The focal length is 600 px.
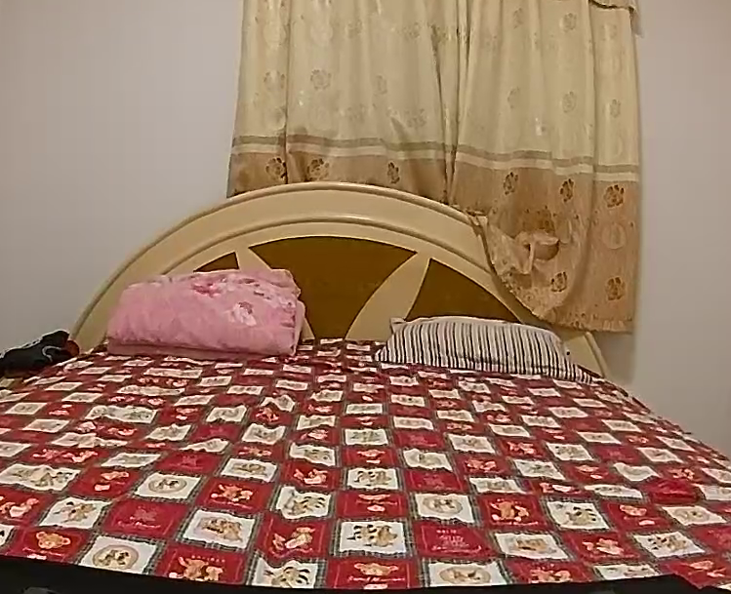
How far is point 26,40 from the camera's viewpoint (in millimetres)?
2084

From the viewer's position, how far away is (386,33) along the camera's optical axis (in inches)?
81.57

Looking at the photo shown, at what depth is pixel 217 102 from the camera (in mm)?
2117

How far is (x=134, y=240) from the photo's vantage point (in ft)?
7.008

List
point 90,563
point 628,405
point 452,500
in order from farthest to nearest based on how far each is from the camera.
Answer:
1. point 628,405
2. point 452,500
3. point 90,563

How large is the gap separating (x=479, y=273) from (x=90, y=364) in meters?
1.305

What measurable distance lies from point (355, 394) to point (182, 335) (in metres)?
0.629

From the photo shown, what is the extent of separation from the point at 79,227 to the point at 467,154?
1474 millimetres

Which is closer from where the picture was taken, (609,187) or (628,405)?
(628,405)

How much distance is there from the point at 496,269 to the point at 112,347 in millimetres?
1287

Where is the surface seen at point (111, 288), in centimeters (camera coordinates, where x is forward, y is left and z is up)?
(210.9, 94.1, 5.9)

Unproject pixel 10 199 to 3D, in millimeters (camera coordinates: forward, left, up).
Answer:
(2117, 1414, 461)

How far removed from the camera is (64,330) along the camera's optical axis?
2142 millimetres

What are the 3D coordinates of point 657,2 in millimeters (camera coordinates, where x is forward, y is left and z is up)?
(2056, -1197, 1272)

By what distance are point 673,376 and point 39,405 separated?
2139mm

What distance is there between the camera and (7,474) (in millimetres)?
737

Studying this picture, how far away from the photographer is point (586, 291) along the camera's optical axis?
6.739 feet

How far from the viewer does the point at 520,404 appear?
133.3 cm

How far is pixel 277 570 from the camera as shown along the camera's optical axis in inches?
22.10

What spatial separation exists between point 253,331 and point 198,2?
1.369 metres

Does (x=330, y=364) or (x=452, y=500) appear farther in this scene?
(x=330, y=364)

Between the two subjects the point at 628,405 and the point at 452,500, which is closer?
the point at 452,500

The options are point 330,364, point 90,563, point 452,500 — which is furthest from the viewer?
point 330,364
